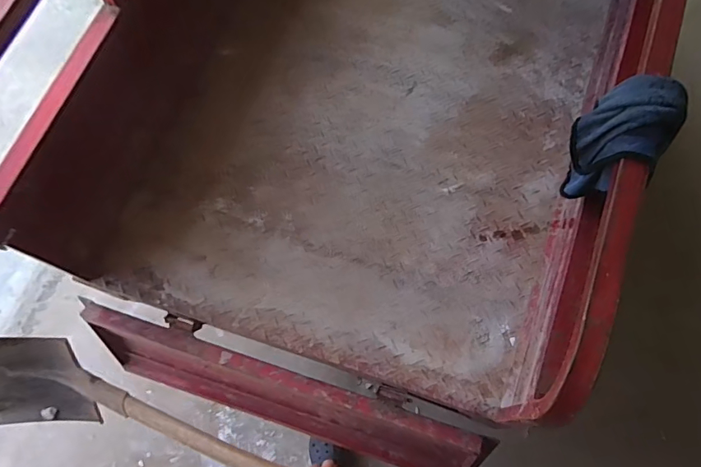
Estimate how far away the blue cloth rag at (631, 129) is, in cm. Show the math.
Endpoints: (559, 194), (684, 87)
True span ≈ 24.9 cm
Span in pixels = √((684 - 559)² + (194 - 87)²) = 165 px
Focal length ≈ 460 px
Distance = focal length · true span / span in pixels = 460 · 24.9 / 165 = 69.4 cm
